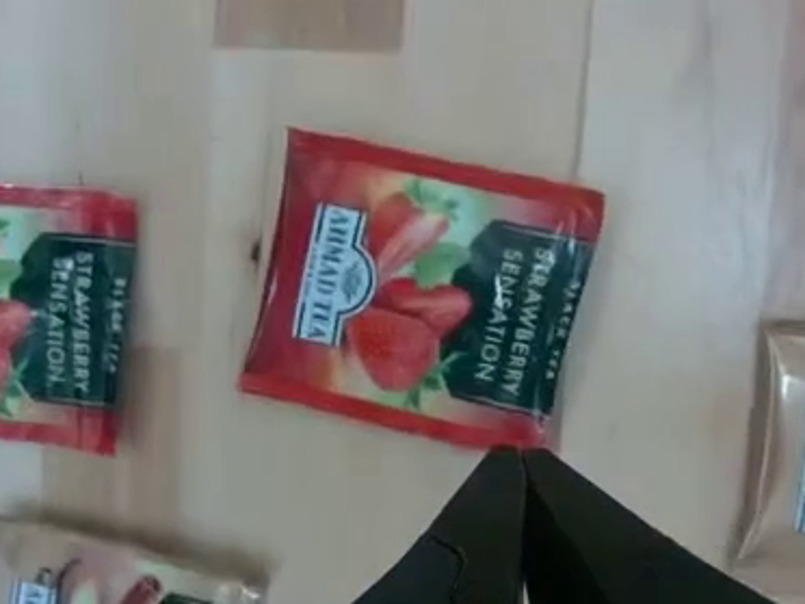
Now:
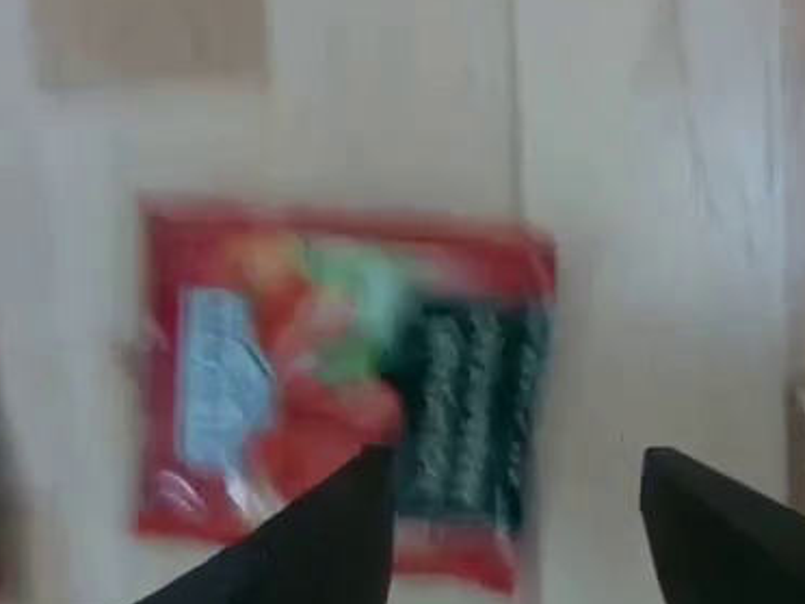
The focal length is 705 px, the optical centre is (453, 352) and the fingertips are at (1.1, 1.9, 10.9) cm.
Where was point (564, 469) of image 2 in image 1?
[588, 377]
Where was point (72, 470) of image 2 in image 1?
[196, 338]
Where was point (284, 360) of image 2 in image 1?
[387, 268]
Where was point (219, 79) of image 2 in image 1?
[360, 47]
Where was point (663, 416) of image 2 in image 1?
[666, 343]
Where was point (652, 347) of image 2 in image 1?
[663, 288]
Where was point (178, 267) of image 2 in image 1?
[312, 186]
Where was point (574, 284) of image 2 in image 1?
[609, 234]
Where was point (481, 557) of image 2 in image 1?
[517, 434]
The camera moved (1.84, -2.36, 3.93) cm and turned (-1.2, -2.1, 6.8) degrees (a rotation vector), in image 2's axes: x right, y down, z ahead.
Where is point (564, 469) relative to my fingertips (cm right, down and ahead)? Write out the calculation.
Same point in image 1: (588, 377)
Lens distortion: small
With the camera's turn undone = (588, 377) rotated by (1.2, 2.1, -6.8) degrees = (616, 345)
Parallax in y = 345 - 469 = -124 px
Pixels from centre = 345 - 352 = -7 px
Depth = (focal length × move down - pixels from centre × move ahead) / parallax = (705 × (-2.36) - (-7) × 3.93) / (-124) = (-1663.8 - (-27.51)) / (-124) = -1636.29 / (-124) = 13.2 cm
Right of the camera = (x - centre x) × depth / focal length = (564 - 453) × 13.2 / 705 = 2.1 cm
Down from the camera = (y - centre y) × depth / focal length = (469 - 352) × 13.2 / 705 = 2.2 cm
Offset = (right, down, depth) - fingertips = (2.1, 2.2, 13.2) - (1.1, 1.9, 10.9) = (1.0, 0.3, 2.3) cm
Would closing now pinch that exact spot? no
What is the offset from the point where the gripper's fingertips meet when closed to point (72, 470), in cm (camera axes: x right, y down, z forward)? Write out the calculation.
Same point in image 1: (196, 338)
Lens distortion: small
With the camera's turn undone = (196, 338) rotated by (1.2, 2.1, -6.8) degrees = (224, 352)
Parallax in x = 224 - 72 = 152 px
Pixels from centre = 224 - 453 = -229 px
Depth = (focal length × move right - pixels from centre × move ahead) / parallax = (705 × 1.84 - (-229) × 3.93) / 152 = (1297.2 - (-899.97)) / 152 = 2197.17 / 152 = 14.5 cm
Right of the camera = (x - centre x) × depth / focal length = (72 - 453) × 14.5 / 705 = -7.8 cm
Down from the camera = (y - centre y) × depth / focal length = (470 - 352) × 14.5 / 705 = 2.4 cm
Offset = (right, down, depth) - fingertips = (-7.8, 2.4, 14.5) - (1.1, 1.9, 10.9) = (-8.9, 0.5, 3.6) cm
Would closing now pinch that exact spot? no
